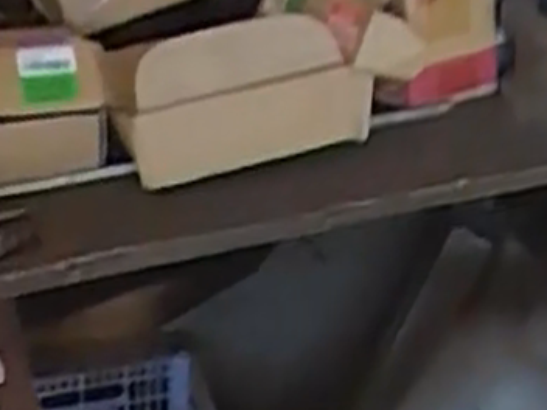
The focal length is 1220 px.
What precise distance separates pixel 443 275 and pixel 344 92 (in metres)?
0.405

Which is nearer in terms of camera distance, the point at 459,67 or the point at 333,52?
the point at 333,52

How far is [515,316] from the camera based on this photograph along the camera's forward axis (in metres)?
1.176

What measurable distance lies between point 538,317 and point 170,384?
679mm

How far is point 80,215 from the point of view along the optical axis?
3.512 ft

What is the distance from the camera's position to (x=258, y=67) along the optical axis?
107.5 cm

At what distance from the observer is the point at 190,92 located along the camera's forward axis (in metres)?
1.061

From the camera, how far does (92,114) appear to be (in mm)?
1045

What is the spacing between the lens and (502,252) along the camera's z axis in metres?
1.338

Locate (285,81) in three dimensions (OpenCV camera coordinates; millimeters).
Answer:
(10, -106, 1045)

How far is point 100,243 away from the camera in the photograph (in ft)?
3.224

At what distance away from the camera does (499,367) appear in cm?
117.3

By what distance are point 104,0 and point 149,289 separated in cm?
52.0

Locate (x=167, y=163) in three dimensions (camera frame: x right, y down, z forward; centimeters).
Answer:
(-9.3, -3.6, 106.3)

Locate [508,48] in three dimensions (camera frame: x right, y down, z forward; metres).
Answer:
(0.244, -0.162, 1.255)

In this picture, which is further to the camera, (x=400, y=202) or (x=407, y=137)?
(x=407, y=137)

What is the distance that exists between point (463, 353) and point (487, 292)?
101 mm

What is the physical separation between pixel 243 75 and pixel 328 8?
11.0 centimetres

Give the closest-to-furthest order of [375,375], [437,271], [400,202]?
[400,202] < [437,271] < [375,375]

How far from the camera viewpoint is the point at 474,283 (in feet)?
4.434

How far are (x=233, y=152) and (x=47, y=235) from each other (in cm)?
17.4

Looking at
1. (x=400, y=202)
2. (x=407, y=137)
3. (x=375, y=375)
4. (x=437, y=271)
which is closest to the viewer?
(x=400, y=202)
